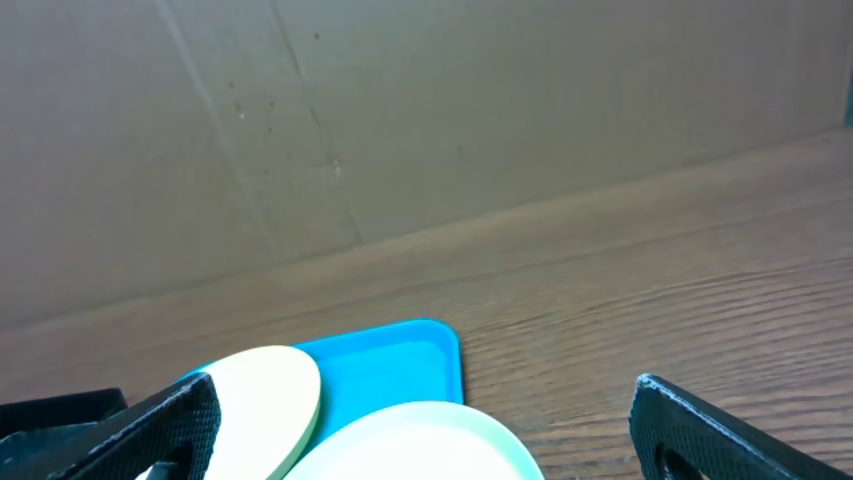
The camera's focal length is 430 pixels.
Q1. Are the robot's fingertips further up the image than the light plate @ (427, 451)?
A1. Yes.

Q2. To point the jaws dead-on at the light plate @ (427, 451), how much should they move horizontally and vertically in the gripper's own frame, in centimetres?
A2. Right: 0.2 cm, then down: 17.4 cm.

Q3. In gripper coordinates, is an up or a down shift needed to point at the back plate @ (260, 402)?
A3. Down.

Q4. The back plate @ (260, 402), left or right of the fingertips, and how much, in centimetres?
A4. Left: 14.8 cm.

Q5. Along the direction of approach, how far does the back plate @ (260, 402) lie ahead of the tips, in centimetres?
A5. 22.1 cm.

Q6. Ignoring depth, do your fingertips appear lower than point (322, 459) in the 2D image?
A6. No.

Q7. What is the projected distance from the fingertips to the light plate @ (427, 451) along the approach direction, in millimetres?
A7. 128 mm.

